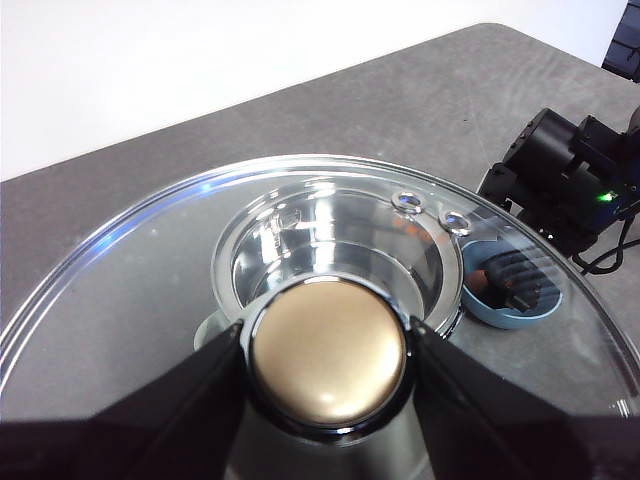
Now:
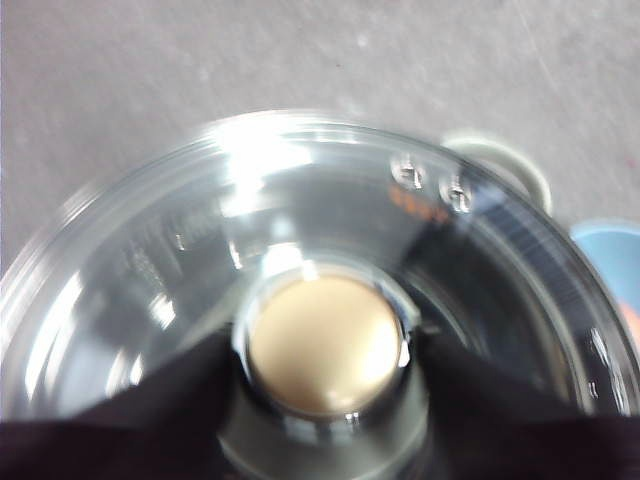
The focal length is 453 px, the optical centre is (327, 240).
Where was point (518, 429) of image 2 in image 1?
on the gripper
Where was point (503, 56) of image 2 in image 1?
[465, 162]
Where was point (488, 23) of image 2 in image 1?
[458, 145]
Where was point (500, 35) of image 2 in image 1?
[464, 151]
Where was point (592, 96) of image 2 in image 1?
hidden
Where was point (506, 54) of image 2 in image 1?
[467, 161]
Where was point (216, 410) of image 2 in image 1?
on the gripper
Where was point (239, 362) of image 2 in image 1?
on the gripper
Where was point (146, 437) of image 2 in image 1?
on the gripper
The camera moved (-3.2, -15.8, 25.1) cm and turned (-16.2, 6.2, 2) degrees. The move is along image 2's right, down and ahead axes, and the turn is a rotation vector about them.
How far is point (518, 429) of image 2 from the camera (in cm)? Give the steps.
Match in image 1: it moves with the camera, so can't triangulate
Depth by eye ≈ 7.5 cm
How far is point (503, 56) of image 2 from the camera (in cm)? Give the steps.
Match in image 1: (465, 162)
Lens distortion: small
Without the rotation = (465, 162) rotated by (16.2, -6.2, -2) degrees = (418, 19)
Disparity in x = 418 − 503 = -85 px
Pixels from centre = 418 − 327 = 91 px
Depth = (focal length × move right − pixels from centre × move ahead) ÷ disparity = (453 × (-3.2) − 91 × 25.1) ÷ (-85) = (-1449.6 − 2284.1) ÷ (-85) = -3733.7 ÷ (-85) = 43.9 cm
